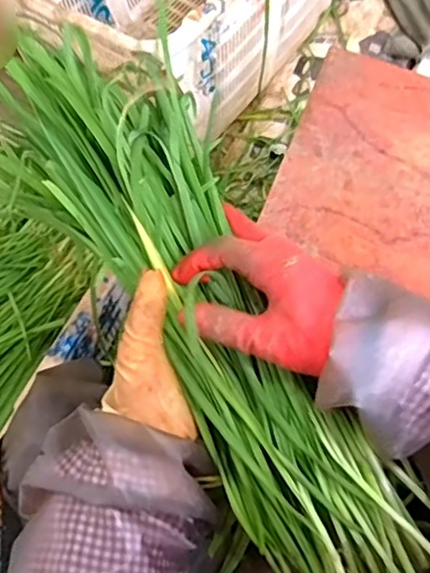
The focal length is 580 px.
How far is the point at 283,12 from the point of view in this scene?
1133mm

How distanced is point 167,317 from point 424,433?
0.587 feet

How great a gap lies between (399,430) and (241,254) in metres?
0.143

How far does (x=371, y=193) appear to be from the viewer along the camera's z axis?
73.0cm

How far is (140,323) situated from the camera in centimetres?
38.5

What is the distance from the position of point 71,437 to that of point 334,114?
0.559 m

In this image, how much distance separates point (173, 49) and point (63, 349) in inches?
20.56

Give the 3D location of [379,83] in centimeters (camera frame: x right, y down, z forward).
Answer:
(22.3, -27.4, 80.8)

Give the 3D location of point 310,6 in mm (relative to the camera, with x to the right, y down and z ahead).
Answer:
(203, -596, 1272)

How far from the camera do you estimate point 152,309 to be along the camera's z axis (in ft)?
1.255

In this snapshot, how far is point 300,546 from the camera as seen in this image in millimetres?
400

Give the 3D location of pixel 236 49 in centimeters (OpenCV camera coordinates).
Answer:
(3.7, -41.9, 105.0)

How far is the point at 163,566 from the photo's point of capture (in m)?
0.389

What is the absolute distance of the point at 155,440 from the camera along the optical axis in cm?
37.5

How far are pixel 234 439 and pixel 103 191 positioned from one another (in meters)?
0.199

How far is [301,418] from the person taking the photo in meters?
0.384

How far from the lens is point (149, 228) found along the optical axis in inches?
16.15
